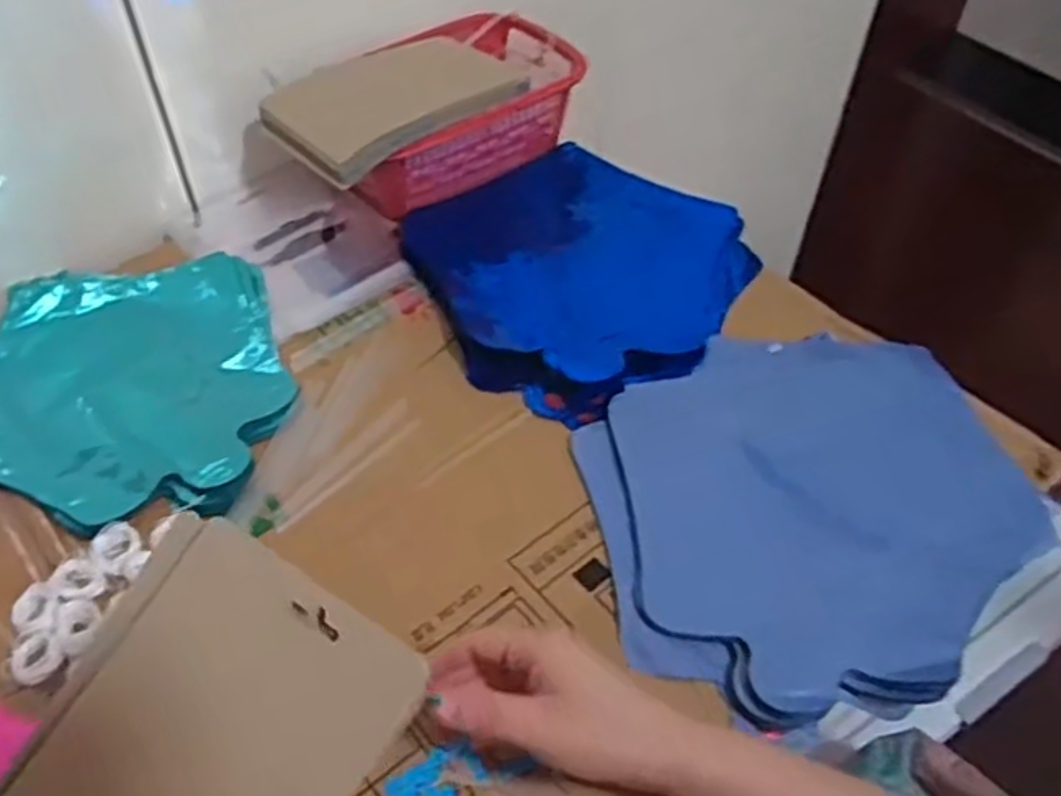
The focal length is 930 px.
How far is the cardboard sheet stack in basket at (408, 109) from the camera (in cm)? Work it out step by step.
Opposite edges: (259, 118), (529, 76)
True size ≈ 20.7 cm
Size in pixels = √((529 − 259)² + (118 − 76)²) = 273 px
Distance = focal length × true size ÷ size in pixels = 930 × 20.7 ÷ 273 = 70.5 cm
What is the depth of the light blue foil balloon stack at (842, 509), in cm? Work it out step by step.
Opposite edges: (599, 530), (1054, 530)
True size ≈ 26.8 cm
Size in pixels = 1054 − 599 = 455 px
Distance = focal length × true size ÷ size in pixels = 930 × 26.8 ÷ 455 = 54.8 cm
